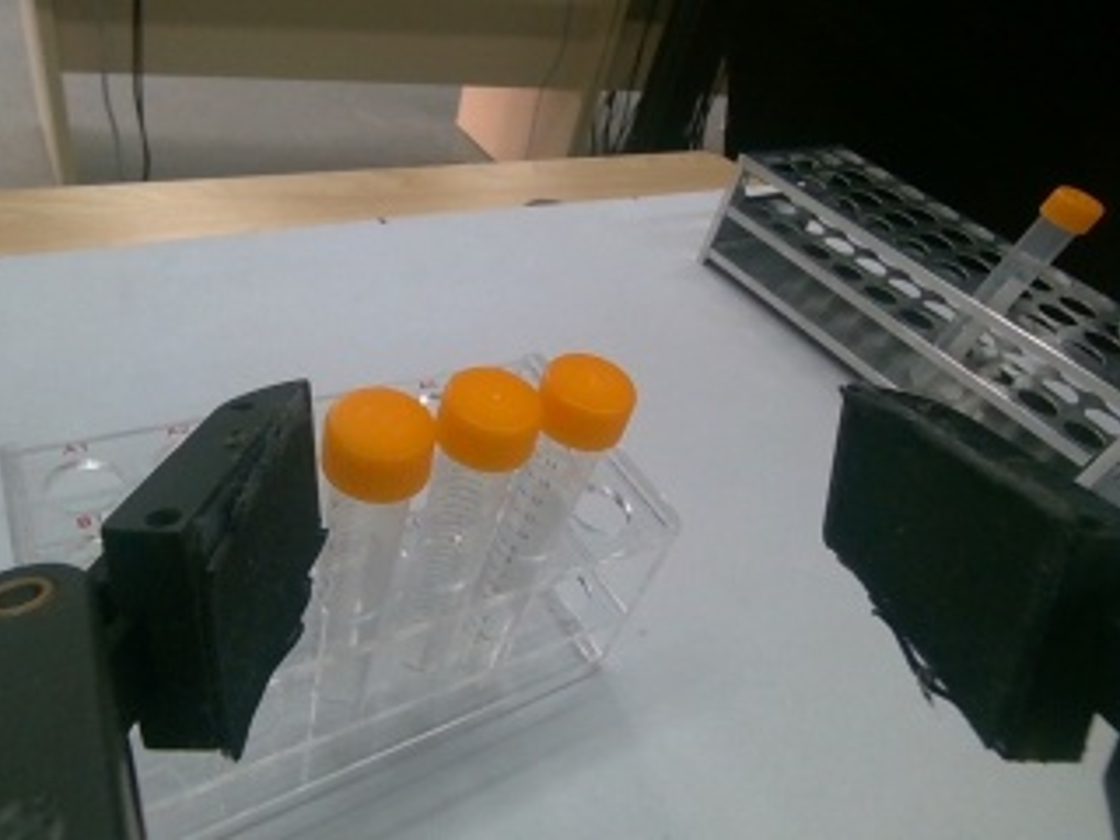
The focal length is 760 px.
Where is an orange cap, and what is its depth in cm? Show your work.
Position in the image: (379, 428)
Endpoints: (378, 390), (378, 502)
Size in pixels = 502 - 390 = 112 px
Real size ≈ 2.1 cm
Distance from the camera = focal length * real size / size in pixels = 760 * 2.1 / 112 = 14.2 cm
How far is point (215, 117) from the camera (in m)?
2.084
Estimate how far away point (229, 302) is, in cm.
35.5
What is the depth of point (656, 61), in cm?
150.9
